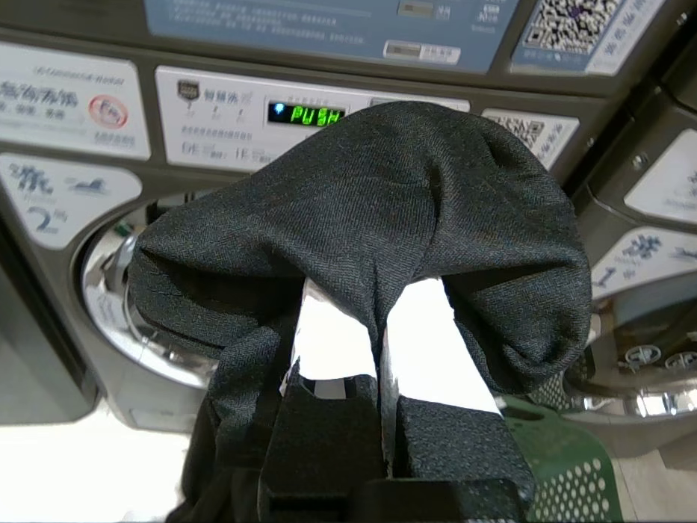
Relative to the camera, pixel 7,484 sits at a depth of 102.9 cm.
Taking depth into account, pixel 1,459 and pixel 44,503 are 14.8 cm apart.
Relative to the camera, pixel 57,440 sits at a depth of 110.0 cm.
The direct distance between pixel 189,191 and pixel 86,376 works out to 73.9 cm.
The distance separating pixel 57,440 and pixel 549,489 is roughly 114.0 cm.
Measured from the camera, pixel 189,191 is 51.8 cm away.
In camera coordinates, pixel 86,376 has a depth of 104.3 cm.
